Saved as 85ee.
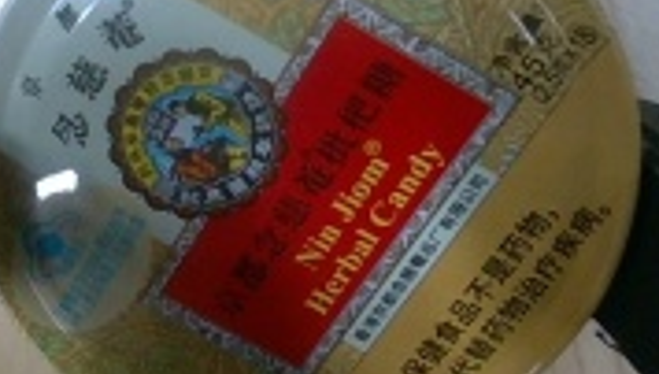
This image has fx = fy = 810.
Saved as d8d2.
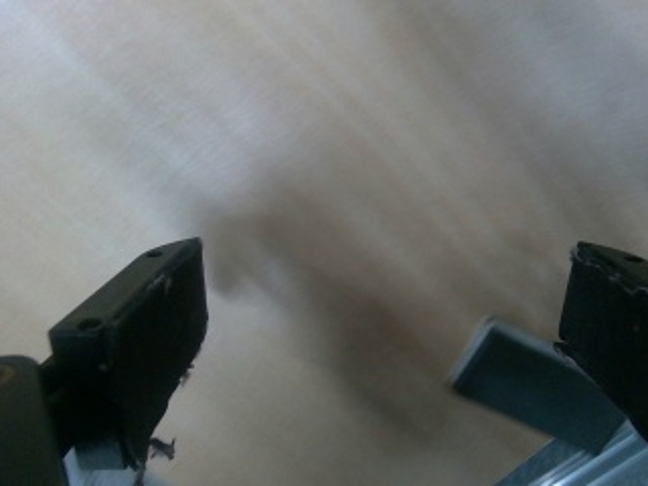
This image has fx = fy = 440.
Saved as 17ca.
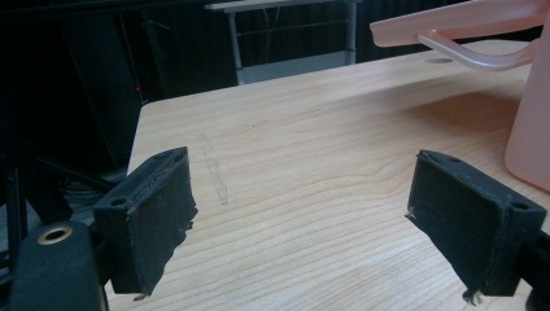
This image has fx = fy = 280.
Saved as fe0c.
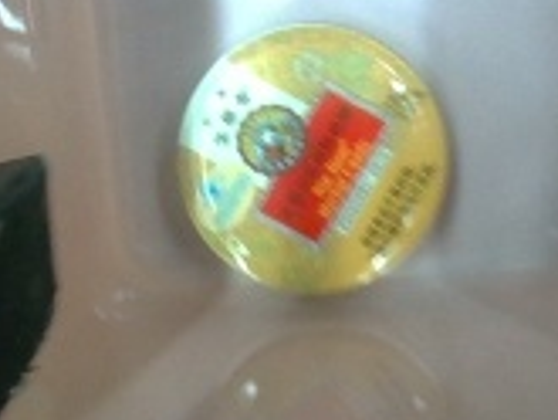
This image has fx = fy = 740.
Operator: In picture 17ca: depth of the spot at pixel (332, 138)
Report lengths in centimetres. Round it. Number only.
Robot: 38
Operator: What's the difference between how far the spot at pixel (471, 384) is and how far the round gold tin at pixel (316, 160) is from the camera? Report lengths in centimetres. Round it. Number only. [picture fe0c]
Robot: 4
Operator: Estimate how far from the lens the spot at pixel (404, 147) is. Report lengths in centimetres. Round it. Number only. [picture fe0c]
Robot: 19
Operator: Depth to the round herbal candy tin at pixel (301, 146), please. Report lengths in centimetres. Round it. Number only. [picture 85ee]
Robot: 8
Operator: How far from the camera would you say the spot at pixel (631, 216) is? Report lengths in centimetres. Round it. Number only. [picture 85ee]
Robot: 9
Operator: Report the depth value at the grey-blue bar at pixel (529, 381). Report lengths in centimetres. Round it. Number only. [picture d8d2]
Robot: 12
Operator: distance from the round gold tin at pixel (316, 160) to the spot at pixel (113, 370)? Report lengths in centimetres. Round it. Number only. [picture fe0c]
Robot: 9
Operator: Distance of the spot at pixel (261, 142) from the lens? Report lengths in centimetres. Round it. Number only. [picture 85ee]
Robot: 8
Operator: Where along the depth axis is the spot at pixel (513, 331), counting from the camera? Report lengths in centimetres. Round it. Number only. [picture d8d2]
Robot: 11
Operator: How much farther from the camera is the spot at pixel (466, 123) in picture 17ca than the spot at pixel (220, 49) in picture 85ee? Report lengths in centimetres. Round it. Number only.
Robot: 30
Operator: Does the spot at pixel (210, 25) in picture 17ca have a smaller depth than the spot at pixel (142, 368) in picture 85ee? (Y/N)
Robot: N
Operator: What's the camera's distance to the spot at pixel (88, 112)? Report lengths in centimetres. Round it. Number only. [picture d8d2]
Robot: 10
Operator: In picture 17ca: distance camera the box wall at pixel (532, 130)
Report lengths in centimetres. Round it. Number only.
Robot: 25
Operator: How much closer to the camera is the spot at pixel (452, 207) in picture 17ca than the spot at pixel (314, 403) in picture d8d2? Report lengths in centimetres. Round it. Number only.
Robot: 4
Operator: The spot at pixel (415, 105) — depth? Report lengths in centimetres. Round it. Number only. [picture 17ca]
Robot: 45
